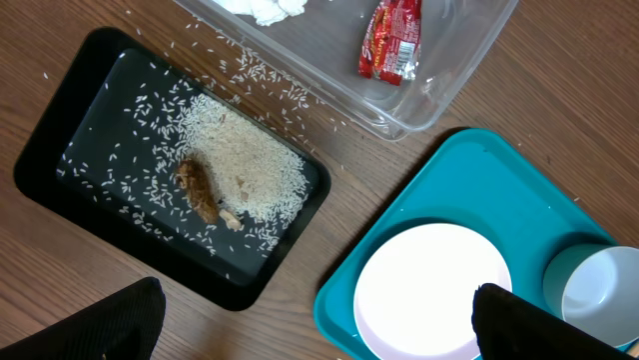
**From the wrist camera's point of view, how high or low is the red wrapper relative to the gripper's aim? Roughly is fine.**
6 cm up

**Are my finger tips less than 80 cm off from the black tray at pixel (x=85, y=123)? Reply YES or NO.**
YES

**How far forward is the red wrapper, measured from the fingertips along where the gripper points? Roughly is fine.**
28 cm

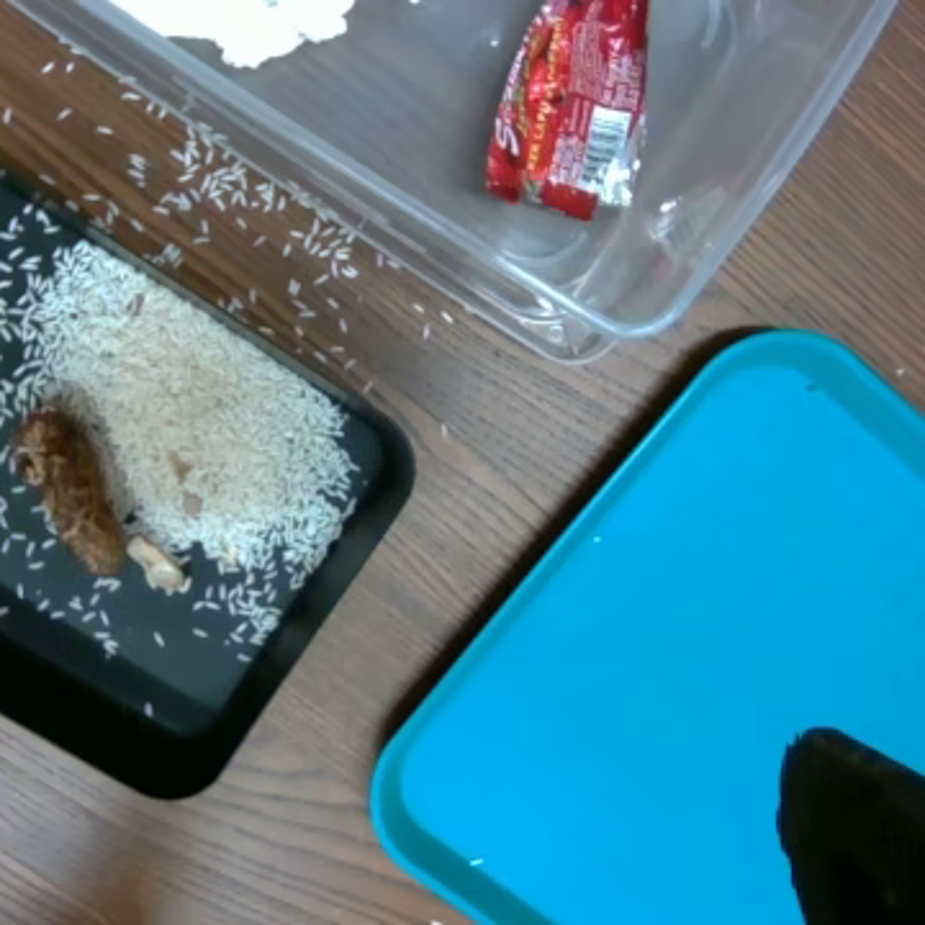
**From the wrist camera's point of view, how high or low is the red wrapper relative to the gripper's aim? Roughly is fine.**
6 cm up

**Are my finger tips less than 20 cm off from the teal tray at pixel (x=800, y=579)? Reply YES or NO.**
NO

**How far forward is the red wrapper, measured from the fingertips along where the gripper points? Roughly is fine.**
28 cm

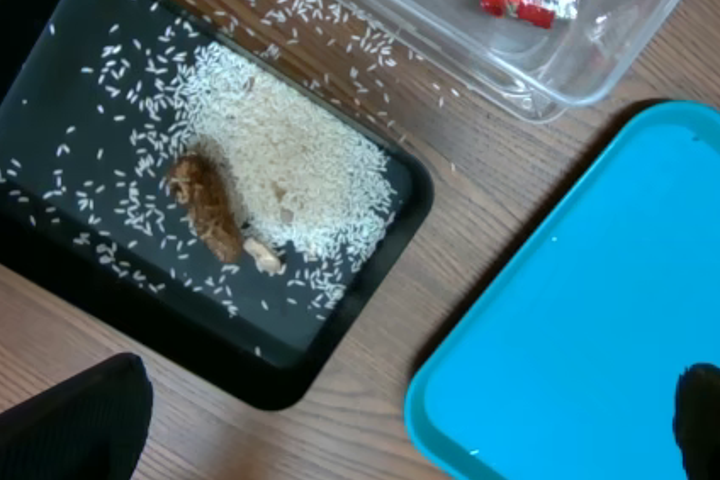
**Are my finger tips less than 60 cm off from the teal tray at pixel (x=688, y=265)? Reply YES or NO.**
YES

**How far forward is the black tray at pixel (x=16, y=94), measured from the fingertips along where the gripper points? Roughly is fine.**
26 cm

